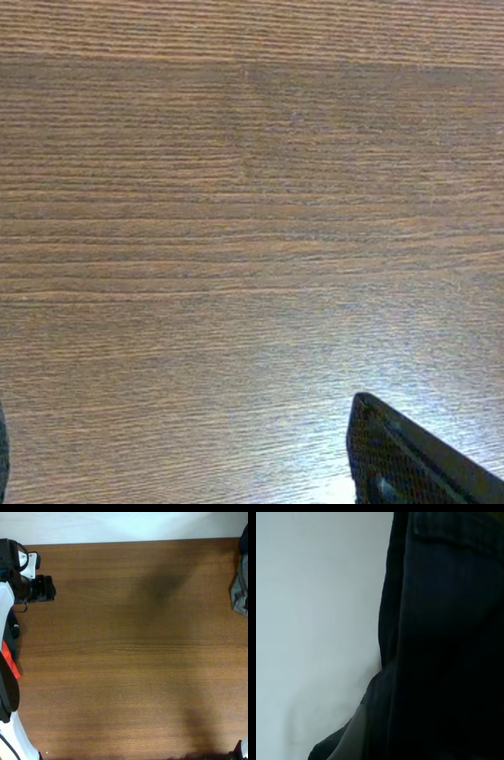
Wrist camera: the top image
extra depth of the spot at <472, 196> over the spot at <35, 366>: 7 centimeters
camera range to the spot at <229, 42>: 22 centimeters
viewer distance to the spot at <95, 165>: 20 centimeters
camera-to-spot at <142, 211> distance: 20 centimeters
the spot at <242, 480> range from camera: 22 centimeters
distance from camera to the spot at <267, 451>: 22 centimeters
